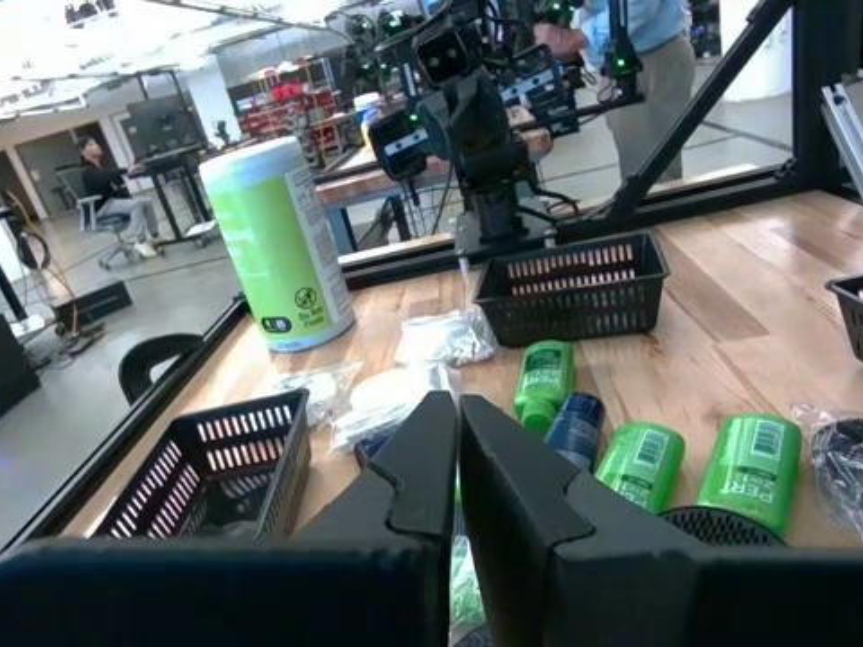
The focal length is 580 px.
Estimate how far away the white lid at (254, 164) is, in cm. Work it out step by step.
Actual size: about 10.3 cm
Edges: (202, 179), (300, 151)
Apparent size = sqrt((300 - 202)^2 + (179 - 151)^2) = 102 px
Depth = focal length * actual size / apparent size = 580 * 10.3 / 102 = 58.6 cm
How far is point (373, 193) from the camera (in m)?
1.833
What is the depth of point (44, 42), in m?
4.038
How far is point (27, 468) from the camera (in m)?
2.638
